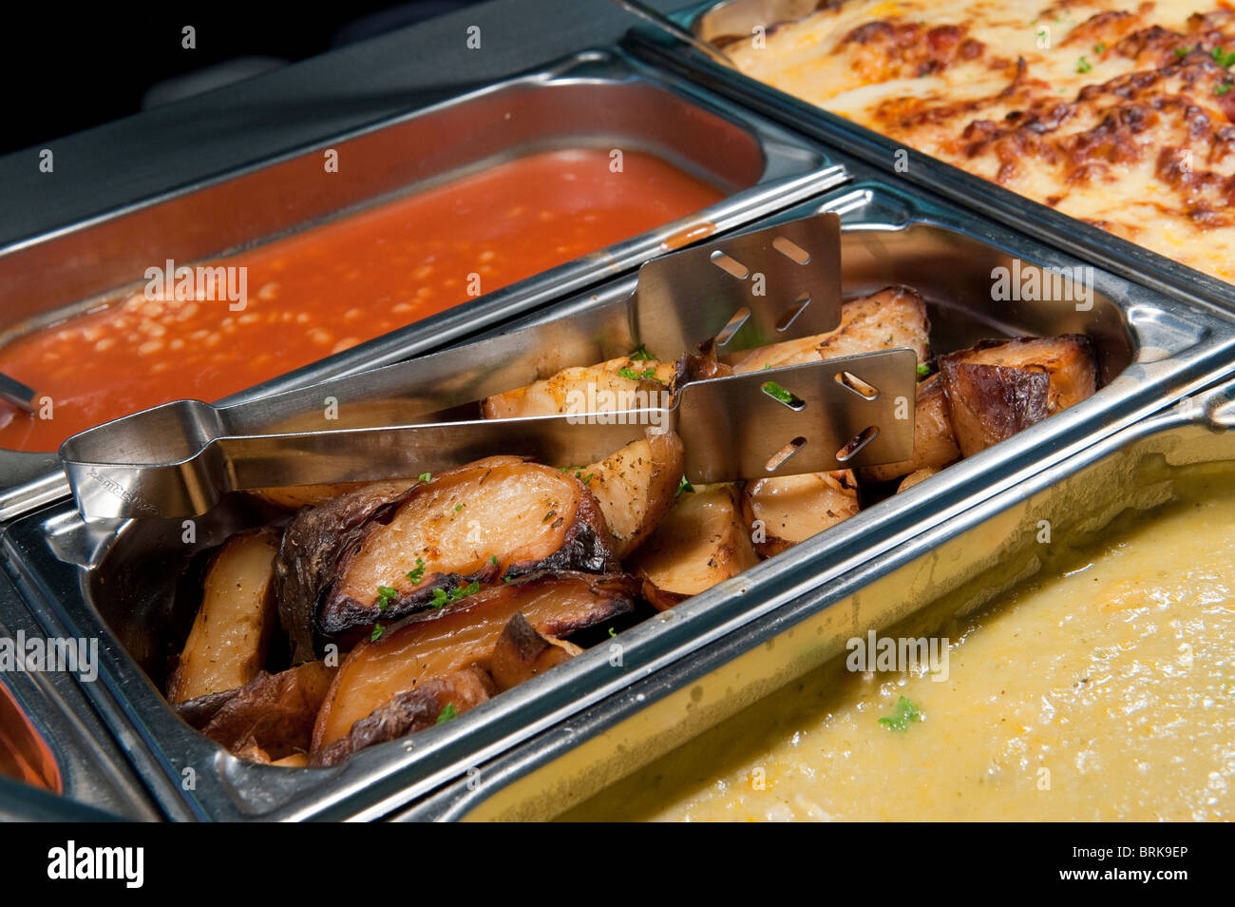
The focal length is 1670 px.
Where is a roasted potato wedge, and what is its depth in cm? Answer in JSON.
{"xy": [465, 640], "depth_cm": 40.7}
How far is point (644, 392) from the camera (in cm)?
47.2
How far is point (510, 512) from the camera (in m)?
0.43
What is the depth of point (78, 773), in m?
0.38
